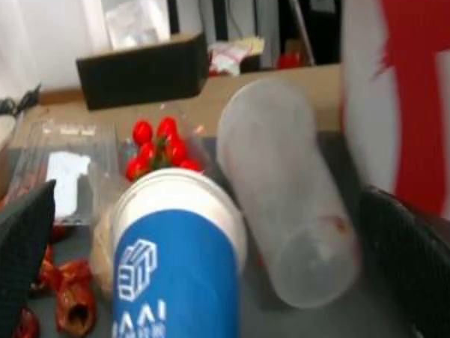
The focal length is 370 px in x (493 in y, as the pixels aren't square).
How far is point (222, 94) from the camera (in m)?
0.629
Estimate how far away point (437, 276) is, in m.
0.086
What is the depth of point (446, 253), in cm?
8.5
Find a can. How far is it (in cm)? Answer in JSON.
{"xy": [179, 240], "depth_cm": 19.5}
